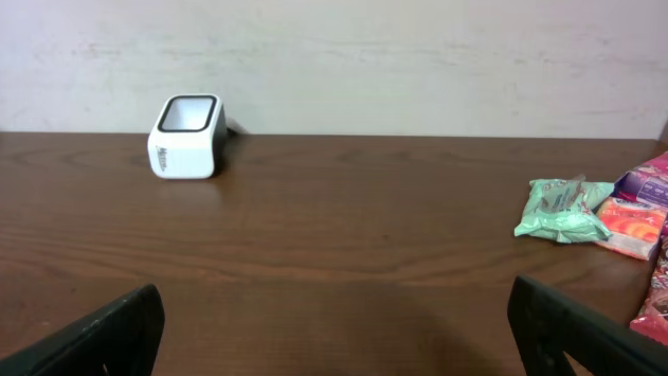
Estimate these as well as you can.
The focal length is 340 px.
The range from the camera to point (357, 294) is thirty-one centimetres.
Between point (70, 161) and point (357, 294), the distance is fifty-one centimetres.
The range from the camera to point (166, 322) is twenty-eight centimetres.
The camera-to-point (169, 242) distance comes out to thirty-seven centimetres.
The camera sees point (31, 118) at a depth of sixty-two centimetres.
